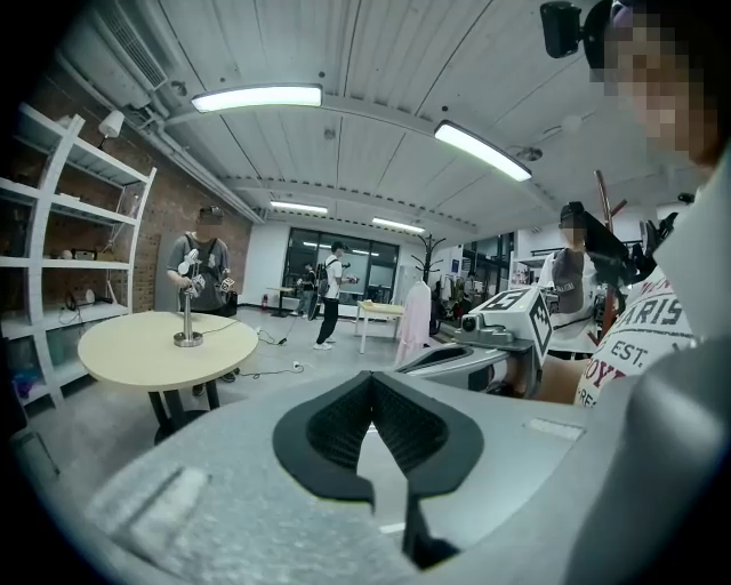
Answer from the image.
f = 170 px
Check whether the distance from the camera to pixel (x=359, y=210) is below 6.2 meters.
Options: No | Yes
Yes
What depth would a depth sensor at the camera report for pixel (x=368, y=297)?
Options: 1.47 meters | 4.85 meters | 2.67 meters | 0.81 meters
4.85 meters
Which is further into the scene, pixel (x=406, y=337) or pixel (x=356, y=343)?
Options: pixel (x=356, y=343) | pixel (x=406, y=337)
pixel (x=356, y=343)
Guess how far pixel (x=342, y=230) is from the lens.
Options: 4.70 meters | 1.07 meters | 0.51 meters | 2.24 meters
4.70 meters
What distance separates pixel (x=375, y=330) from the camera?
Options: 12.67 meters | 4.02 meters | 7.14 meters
4.02 meters
